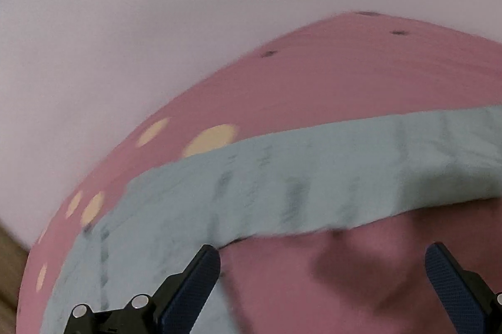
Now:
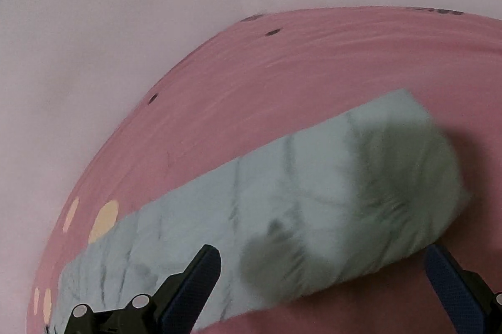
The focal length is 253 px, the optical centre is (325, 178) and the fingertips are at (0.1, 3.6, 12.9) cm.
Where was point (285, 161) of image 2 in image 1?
[442, 126]
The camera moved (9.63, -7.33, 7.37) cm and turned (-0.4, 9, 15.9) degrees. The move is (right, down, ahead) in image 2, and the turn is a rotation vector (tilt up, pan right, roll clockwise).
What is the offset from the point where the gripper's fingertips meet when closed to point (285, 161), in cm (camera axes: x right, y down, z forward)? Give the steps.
In image 1: (442, 126)
Lens distortion: too large to triangulate
Estimated depth ≈ 19.0 cm
Right of the camera = (x − centre x) × depth ÷ focal length = (285 − 325) × 19.0 ÷ 253 = -3.0 cm
Down from the camera = (y − centre y) × depth ÷ focal length = (161 − 178) × 19.0 ÷ 253 = -1.3 cm
Offset = (right, down, depth) − fingertips = (-3.0, -1.3, 19.0) − (0.1, 3.6, 12.9) = (-3.1, -4.9, 6.1) cm
Would the fingertips close on that exact spot? no
